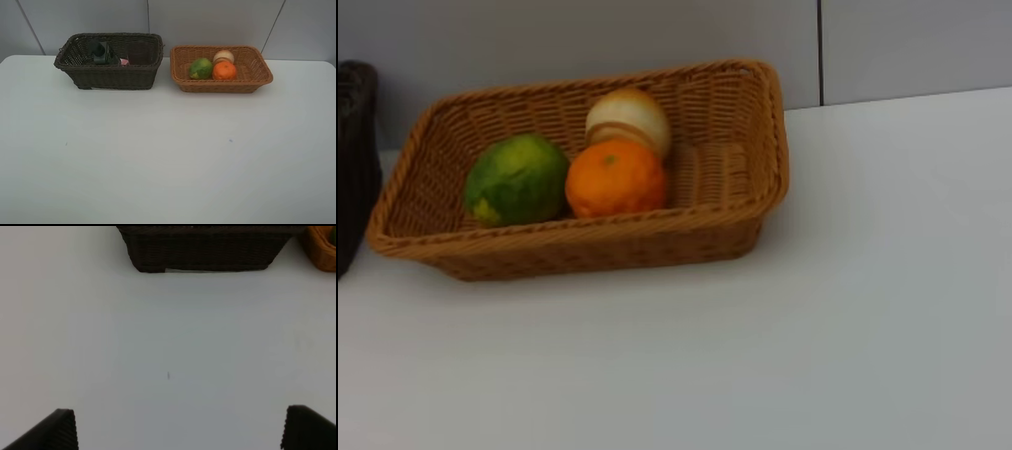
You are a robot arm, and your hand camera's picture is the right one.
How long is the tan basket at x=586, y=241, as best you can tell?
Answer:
30 cm
